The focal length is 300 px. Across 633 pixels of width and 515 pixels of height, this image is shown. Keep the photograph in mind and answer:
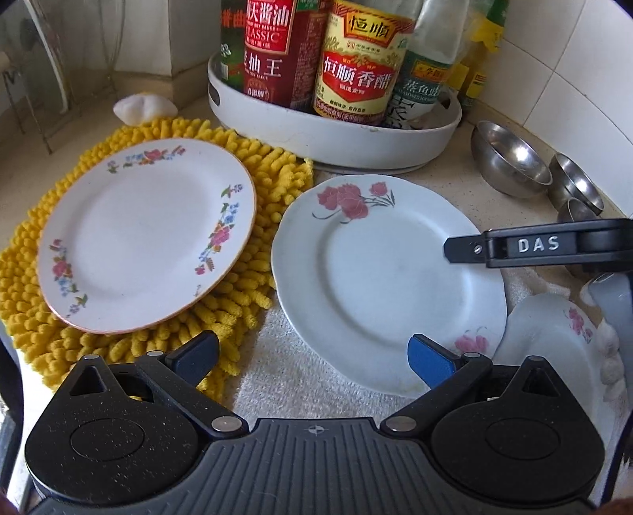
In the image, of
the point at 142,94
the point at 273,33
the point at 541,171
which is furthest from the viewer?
the point at 541,171

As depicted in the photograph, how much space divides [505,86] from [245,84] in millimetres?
402

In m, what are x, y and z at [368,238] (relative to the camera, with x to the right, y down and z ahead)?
(0.038, -0.021, 0.211)

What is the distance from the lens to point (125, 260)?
0.163 m

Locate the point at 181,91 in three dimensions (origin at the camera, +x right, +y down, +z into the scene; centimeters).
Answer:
(-15.7, -20.5, 27.6)

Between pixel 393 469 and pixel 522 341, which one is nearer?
pixel 393 469

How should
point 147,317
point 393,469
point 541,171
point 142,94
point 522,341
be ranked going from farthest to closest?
point 541,171
point 142,94
point 522,341
point 147,317
point 393,469

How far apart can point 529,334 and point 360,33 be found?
25.2 centimetres

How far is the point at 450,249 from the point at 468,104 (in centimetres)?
28.5

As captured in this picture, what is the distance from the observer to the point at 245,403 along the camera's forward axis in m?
0.143

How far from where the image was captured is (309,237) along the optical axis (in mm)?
196

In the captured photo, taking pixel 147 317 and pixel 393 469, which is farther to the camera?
pixel 147 317

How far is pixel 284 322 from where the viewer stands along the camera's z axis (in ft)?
0.564

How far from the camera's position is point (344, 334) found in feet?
0.544

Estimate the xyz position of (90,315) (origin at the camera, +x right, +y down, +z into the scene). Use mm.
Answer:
(-130, 27, 132)

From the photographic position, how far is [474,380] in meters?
0.077

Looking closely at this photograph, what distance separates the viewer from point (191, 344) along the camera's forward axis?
11.2 cm

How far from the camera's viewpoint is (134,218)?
181 mm

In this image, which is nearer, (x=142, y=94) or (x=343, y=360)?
(x=343, y=360)

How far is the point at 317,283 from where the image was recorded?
7.15 inches

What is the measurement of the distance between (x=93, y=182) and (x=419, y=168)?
0.311 m

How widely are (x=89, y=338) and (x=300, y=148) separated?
20.8 cm

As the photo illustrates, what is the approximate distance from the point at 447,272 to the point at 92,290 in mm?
244
